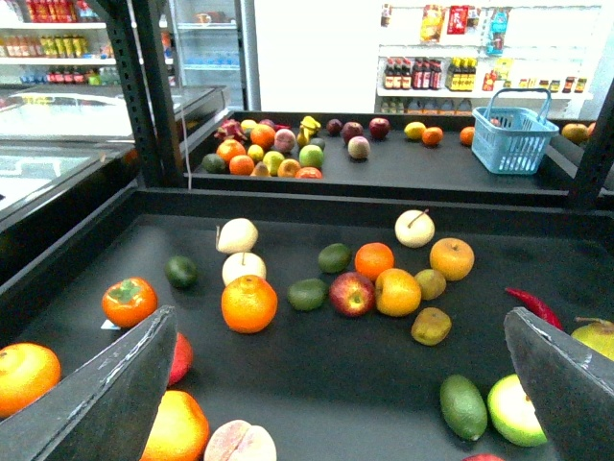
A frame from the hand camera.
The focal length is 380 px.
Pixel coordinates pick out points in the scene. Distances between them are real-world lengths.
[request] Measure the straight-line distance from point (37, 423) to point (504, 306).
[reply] About 0.781 meters.
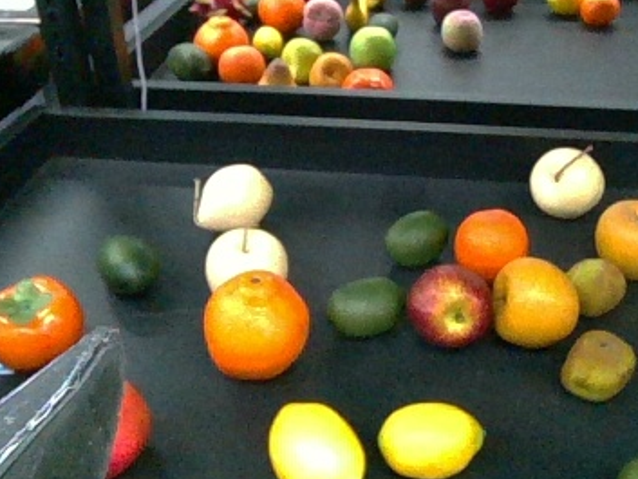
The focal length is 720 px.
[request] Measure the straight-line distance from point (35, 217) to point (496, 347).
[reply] About 0.595 meters.
